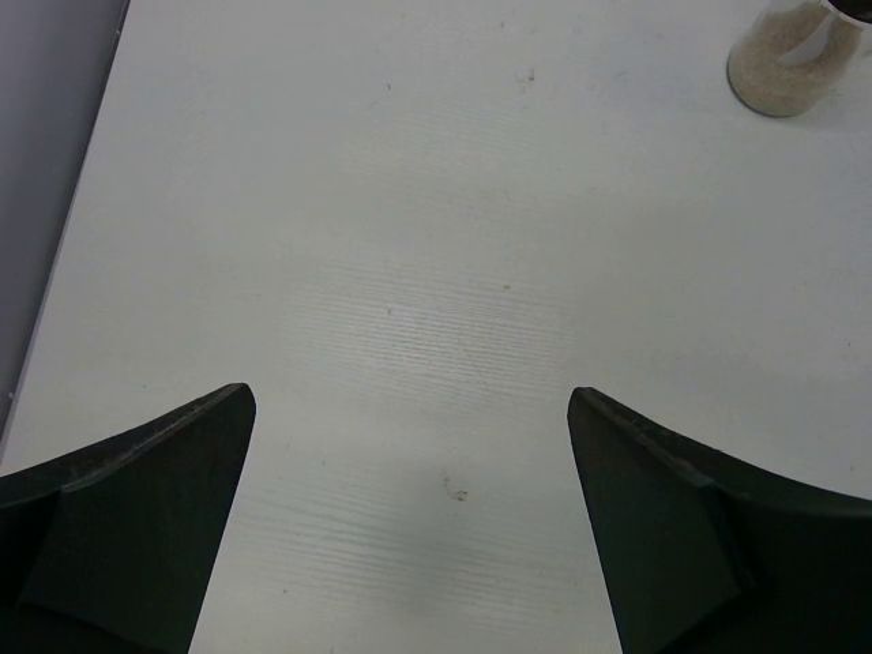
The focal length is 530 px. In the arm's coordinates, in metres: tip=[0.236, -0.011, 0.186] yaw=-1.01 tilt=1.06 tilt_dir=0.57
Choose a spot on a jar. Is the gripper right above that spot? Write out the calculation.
Jar: pixel (800, 47)
Going straight down, the gripper lands at: (424, 413)
Gap right in the image ≈ 0.208 m
Gap up in the image ≈ 0.201 m
Image right, in the arm's axes = (cos(yaw), sin(yaw)) = (cos(-1.01), sin(-1.01)) = (0.532, -0.847)
Image up, in the arm's axes = (-sin(yaw), cos(yaw)) = (0.847, 0.532)
Move = gap right * image right + gap up * image up = 0.208 * (0.532, -0.847) + 0.201 * (0.847, 0.532) = (0.281, -0.069) m
Goal = tip + move = (0.236, -0.011) + (0.281, -0.069) = (0.517, -0.080) m
Distance to move = sqrt(0.281^2 + (-0.069)^2) = 0.289 m
Lined up (within 0.02 m)? 0.289 >= 0.02, so no
